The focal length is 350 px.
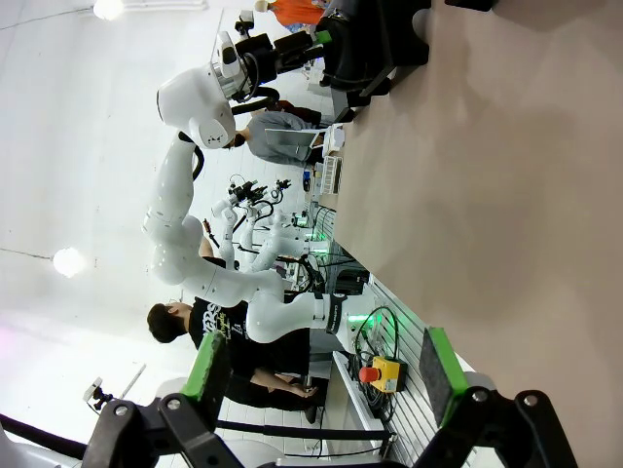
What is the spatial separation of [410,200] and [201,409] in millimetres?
504

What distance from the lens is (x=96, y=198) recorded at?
13.828ft

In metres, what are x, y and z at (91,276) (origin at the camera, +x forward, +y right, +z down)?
(4.359, -3.157, 0.503)

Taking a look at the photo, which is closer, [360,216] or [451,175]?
[451,175]

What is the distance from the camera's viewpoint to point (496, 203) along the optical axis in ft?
1.022

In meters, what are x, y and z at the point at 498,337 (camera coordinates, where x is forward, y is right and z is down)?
(0.278, 0.167, 0.087)

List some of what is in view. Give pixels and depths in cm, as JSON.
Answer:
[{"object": "table", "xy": [506, 195], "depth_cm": 29.4}]

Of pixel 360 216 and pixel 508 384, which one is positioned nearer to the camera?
pixel 508 384

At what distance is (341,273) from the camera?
2065 mm

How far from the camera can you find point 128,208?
4351 mm

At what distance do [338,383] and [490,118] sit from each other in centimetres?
109.9

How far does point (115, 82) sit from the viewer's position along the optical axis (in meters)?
4.014

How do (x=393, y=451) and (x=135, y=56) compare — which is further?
(x=135, y=56)

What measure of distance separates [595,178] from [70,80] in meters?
5.600

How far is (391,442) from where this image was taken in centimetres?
76.7

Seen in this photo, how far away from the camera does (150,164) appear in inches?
171.95

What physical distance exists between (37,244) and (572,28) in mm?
5741

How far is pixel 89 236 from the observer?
4268 mm
